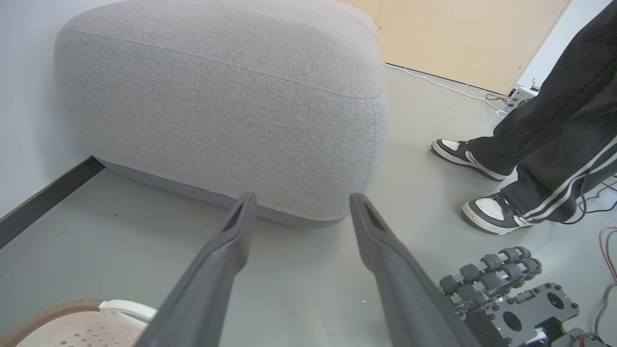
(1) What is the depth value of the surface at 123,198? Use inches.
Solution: 19.8 in
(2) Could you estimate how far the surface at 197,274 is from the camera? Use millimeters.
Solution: 63 mm
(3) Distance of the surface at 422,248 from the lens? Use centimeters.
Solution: 54.2 cm
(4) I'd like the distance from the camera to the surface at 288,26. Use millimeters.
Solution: 375 mm
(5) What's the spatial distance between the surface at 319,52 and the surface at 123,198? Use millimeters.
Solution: 505 mm
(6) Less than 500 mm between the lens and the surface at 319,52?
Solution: yes
